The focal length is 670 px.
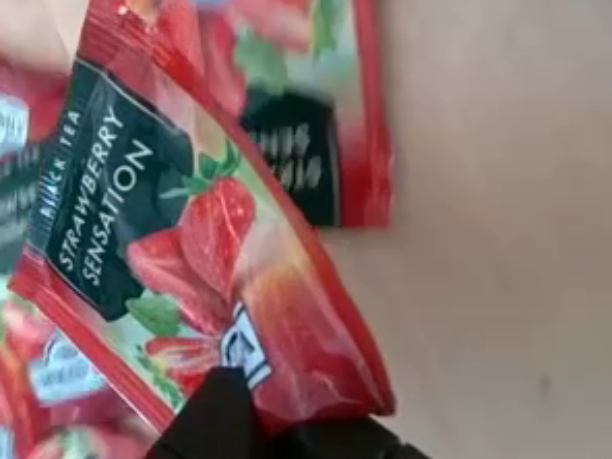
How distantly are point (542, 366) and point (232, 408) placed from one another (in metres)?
0.07

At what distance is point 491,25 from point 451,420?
0.07m

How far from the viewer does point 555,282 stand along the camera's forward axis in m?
0.12

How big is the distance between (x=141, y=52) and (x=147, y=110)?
0.01 m

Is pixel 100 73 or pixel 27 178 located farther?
pixel 27 178

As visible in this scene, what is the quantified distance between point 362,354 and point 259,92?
0.238 feet

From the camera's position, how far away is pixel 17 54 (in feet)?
0.61

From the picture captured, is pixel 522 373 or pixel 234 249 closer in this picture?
pixel 234 249

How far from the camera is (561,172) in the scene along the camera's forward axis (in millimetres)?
122

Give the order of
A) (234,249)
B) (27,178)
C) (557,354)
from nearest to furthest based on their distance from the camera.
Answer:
(234,249), (557,354), (27,178)

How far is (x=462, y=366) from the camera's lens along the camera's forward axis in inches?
5.29

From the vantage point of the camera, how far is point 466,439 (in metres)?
0.14

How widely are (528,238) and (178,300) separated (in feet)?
0.21

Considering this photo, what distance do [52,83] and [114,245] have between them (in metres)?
0.07

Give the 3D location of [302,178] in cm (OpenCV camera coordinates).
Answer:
(-0.1, -1.0, 14.2)

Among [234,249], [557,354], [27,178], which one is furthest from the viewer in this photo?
[27,178]

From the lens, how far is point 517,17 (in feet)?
0.40

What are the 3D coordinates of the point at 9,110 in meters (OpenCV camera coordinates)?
(-0.084, -0.034, 0.180)

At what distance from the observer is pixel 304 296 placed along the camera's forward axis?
0.10m

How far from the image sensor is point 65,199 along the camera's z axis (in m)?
0.14

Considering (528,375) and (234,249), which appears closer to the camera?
(234,249)

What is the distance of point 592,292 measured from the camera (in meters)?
0.12

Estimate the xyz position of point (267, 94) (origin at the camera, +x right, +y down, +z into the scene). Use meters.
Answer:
(-0.009, -0.028, 0.144)
